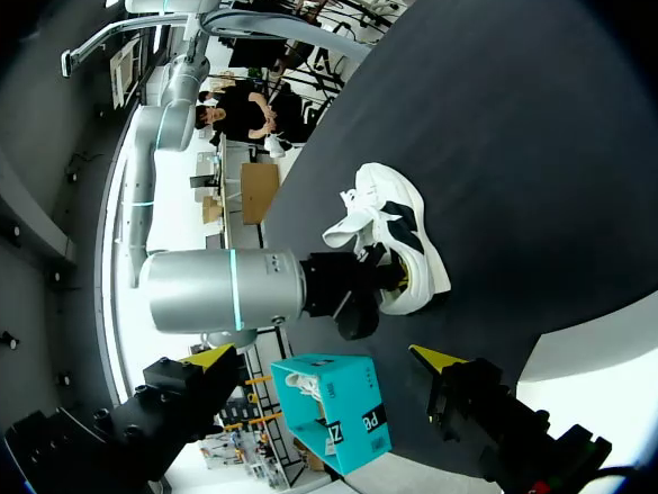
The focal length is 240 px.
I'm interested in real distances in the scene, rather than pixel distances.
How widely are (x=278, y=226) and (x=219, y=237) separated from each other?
7.971ft

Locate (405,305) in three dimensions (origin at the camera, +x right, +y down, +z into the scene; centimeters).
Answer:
(11.2, 8.4, 32.7)

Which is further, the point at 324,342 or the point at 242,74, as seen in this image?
the point at 242,74

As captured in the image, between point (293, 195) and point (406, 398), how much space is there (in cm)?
74.8

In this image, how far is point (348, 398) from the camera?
45.3 cm

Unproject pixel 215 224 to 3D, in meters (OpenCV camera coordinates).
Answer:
(-1.768, -0.369, 3.406)

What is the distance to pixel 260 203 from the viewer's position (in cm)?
293.5

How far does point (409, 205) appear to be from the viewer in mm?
381

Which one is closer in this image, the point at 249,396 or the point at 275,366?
the point at 275,366

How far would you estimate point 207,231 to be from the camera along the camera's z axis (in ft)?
10.85

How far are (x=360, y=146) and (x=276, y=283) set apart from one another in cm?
41.0

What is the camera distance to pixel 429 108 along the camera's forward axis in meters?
0.35

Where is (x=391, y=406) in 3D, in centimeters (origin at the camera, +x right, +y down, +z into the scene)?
(15.4, 37.7, 45.8)

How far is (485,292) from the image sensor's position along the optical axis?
0.30 meters

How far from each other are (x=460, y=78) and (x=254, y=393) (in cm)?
308.2

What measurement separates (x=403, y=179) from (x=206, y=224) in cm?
357.9

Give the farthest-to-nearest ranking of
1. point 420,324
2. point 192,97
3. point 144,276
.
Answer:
point 192,97 > point 420,324 > point 144,276

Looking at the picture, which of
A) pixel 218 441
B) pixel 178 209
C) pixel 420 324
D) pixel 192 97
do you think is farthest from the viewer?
pixel 178 209

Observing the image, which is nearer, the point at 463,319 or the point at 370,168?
the point at 463,319

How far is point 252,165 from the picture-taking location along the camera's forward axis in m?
3.06

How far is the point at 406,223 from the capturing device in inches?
14.49

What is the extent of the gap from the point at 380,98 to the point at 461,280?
409 mm

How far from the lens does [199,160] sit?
11.622ft
